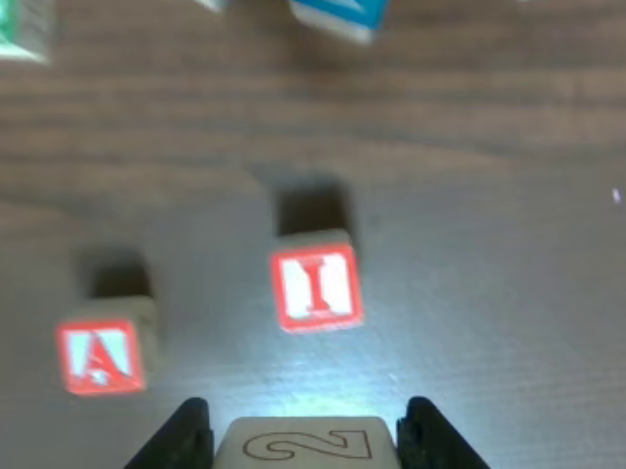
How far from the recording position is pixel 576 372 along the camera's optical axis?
0.24 m

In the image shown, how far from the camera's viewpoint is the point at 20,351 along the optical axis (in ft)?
0.80

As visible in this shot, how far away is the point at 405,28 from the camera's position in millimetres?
220

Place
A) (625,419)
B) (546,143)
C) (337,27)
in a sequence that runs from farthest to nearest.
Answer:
(625,419) → (546,143) → (337,27)

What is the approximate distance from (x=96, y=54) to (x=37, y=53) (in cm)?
2.2

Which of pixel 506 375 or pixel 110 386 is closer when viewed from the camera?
pixel 110 386

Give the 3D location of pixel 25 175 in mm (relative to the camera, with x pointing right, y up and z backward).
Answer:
(-120, 25, -231)

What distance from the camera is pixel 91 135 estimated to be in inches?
8.98

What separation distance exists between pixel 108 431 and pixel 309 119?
0.16 metres

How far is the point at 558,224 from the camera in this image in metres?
0.23

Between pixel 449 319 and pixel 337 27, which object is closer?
pixel 337 27

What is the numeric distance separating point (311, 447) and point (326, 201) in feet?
0.49

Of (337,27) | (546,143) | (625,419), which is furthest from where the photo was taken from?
(625,419)

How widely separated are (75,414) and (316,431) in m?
0.19

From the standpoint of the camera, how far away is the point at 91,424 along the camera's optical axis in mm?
251

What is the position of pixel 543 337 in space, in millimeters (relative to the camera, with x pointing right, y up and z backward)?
(97, -43, -241)

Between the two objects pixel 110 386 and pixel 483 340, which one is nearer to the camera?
pixel 110 386

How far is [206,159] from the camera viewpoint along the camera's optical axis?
230 millimetres

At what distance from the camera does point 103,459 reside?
25.4 cm

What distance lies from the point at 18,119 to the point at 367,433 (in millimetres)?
202

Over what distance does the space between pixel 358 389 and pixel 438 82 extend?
13.2cm

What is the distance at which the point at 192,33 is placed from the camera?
0.725 ft

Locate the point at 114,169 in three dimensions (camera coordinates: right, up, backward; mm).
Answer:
(-82, 27, -231)
